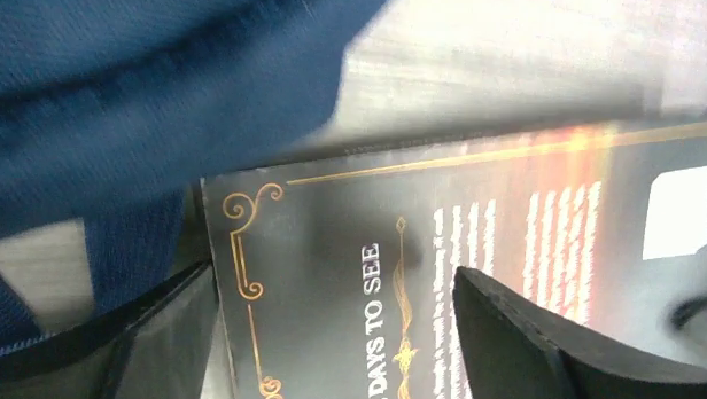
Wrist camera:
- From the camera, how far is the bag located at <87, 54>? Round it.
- 7 cm
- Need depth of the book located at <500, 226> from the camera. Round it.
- 18 cm
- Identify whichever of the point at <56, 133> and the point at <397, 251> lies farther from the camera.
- the point at <397, 251>
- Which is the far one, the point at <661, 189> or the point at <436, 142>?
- the point at <661, 189>
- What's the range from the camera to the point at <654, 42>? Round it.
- 22 cm
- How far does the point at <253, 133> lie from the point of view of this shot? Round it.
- 9 cm
